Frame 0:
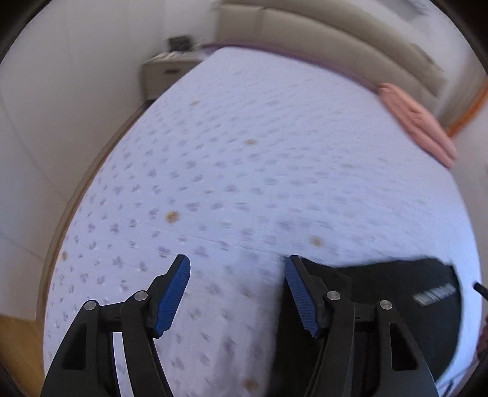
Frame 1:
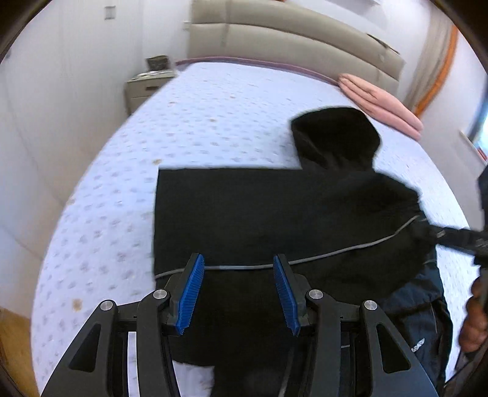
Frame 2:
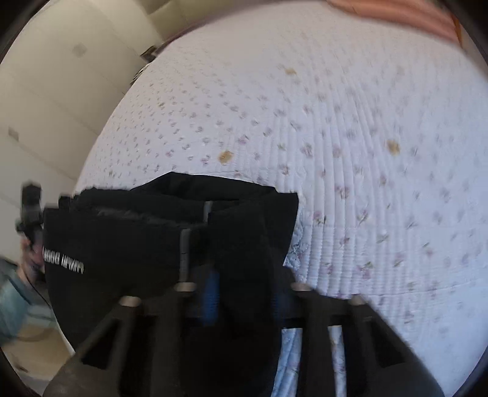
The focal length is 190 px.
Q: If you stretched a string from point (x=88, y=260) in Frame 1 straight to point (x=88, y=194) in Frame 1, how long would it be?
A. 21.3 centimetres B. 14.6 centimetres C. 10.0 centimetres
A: B
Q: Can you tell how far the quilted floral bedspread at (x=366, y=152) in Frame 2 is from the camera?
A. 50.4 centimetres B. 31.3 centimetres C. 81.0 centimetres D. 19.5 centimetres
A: D
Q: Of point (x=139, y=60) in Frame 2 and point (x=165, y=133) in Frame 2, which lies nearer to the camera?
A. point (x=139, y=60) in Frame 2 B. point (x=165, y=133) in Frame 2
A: B
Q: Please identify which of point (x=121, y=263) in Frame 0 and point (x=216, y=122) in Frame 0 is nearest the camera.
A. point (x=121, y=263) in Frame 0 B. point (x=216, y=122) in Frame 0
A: A
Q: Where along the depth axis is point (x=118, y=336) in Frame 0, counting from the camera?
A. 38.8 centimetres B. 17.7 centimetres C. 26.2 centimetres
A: B
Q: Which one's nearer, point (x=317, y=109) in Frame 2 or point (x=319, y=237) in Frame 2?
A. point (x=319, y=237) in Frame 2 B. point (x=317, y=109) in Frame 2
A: A
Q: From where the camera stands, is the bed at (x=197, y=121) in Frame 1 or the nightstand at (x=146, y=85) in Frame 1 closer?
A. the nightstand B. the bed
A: B
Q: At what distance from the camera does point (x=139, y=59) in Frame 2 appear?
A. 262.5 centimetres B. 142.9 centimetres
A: B
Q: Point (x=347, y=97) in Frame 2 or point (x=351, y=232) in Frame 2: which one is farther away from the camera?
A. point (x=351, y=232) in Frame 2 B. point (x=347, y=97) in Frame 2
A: B
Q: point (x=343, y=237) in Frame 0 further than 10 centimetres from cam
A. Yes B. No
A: A
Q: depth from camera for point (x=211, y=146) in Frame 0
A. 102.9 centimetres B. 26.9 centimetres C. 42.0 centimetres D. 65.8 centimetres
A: C
